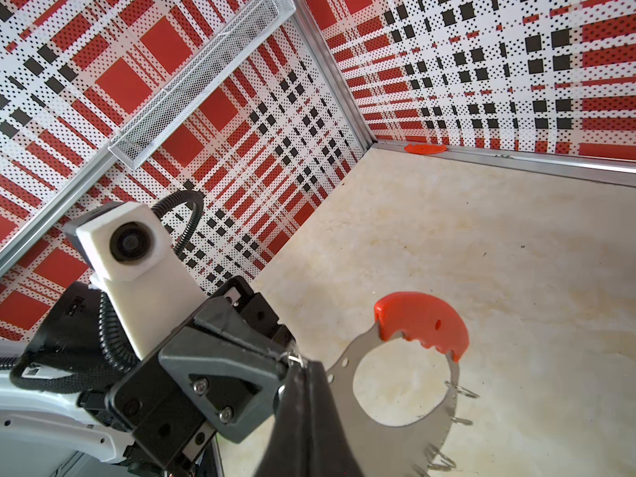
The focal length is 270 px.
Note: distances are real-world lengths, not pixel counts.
The segment joining the spot at pixel (119,440) and the spot at pixel (297,226) has a length of 23.6 inches.
In this image, the depth of the spot at pixel (546,276) is roughly 14.5 inches.
Looking through the camera, the spot at pixel (297,226) is about 33.0 inches away.
In this image, the depth of the spot at pixel (234,198) is roughly 27.8 inches.
Measured from the camera, the spot at pixel (119,440) is 14.3 inches away.
The front-to-back separation from the spot at pixel (497,459) back to the spot at pixel (496,324) is 2.8 inches.
